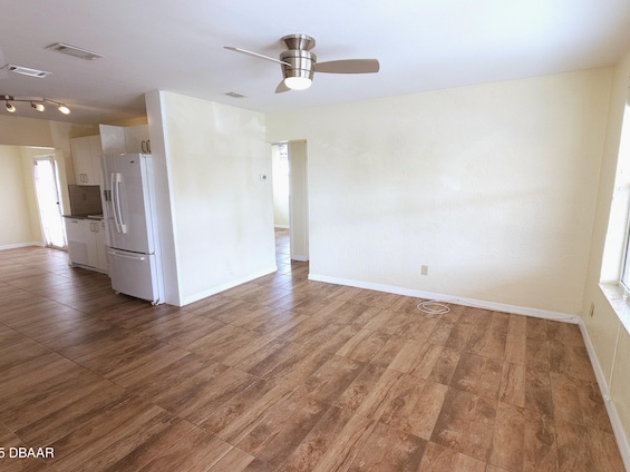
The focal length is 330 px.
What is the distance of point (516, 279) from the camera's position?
360 centimetres

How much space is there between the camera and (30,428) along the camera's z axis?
2.11 m

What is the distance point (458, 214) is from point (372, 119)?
5.25ft

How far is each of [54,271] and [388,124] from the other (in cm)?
617

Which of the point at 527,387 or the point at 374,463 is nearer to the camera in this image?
the point at 374,463

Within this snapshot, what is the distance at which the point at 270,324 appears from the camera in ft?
11.7

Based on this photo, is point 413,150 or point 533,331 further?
point 413,150

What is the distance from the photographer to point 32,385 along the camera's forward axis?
8.37 ft

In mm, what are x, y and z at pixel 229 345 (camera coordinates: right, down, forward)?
(-810, 1039, 3114)

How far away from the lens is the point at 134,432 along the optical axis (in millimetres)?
2051

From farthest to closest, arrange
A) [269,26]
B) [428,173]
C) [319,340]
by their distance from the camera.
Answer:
[428,173] → [319,340] → [269,26]

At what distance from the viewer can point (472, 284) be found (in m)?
3.87

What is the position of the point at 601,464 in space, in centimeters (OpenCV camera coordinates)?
(152, 121, 171)

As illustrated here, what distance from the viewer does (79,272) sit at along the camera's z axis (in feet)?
19.2

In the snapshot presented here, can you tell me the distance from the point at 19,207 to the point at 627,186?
1065 cm

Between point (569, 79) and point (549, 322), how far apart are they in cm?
243

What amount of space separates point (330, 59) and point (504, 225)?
2535 mm

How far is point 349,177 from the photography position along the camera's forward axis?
4.49 metres

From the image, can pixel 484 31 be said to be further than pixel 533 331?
No

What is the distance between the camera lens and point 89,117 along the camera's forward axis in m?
5.17

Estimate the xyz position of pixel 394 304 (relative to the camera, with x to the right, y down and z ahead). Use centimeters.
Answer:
(98, 85, 403)

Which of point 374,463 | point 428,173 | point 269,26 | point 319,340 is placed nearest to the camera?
point 374,463

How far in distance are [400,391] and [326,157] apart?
10.5 feet
